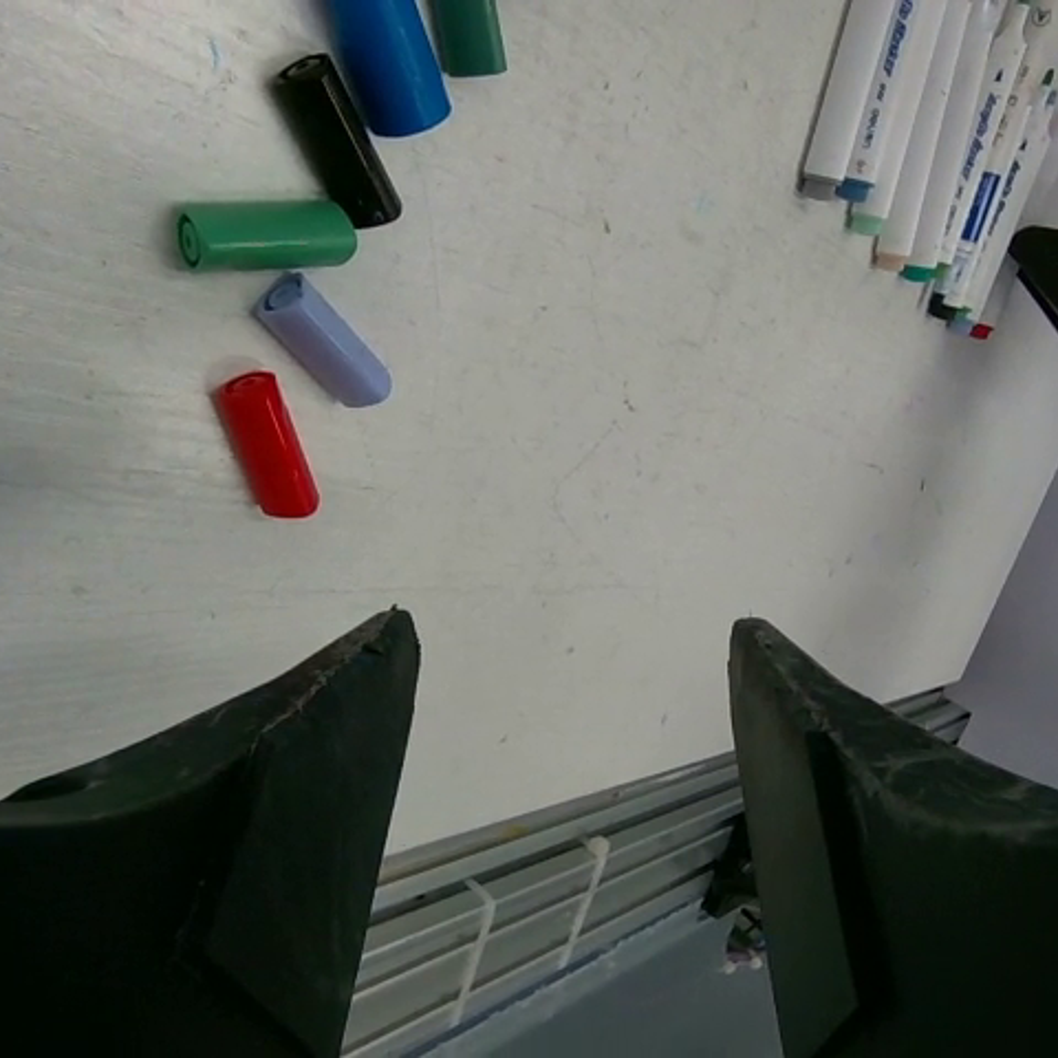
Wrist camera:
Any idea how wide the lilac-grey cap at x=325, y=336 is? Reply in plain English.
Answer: The physical width of the lilac-grey cap at x=325, y=336 comes out to 0.013 m.
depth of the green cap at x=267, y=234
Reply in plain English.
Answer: The distance from the camera to the green cap at x=267, y=234 comes out to 0.159 m.
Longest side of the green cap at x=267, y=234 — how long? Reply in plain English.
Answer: Judging from the image, the green cap at x=267, y=234 is about 0.032 m long.
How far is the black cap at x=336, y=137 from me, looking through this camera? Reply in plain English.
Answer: Along the camera's viewing axis, the black cap at x=336, y=137 is 0.161 m out.
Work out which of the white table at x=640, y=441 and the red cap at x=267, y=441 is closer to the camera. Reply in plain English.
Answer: Between the white table and the red cap at x=267, y=441, the one closer to the camera is the red cap.
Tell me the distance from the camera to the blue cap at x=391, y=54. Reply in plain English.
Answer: In this image, the depth of the blue cap at x=391, y=54 is roughly 0.158 m.
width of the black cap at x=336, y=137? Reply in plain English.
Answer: A grasp on the black cap at x=336, y=137 requires a jaw opening of about 0.012 m.
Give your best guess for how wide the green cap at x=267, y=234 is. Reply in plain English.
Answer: The green cap at x=267, y=234 measures 0.012 m across.
